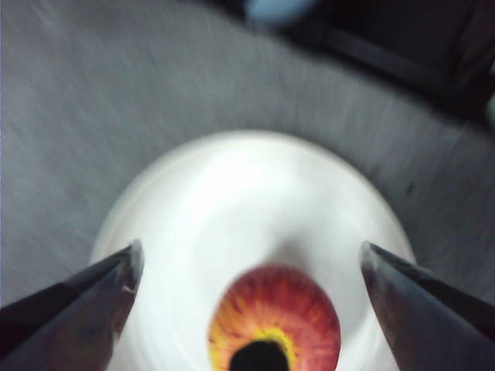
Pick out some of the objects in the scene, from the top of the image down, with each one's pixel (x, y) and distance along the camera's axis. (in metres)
1. white plate: [211, 209], 0.242 m
2. red apple: [281, 305], 0.161 m

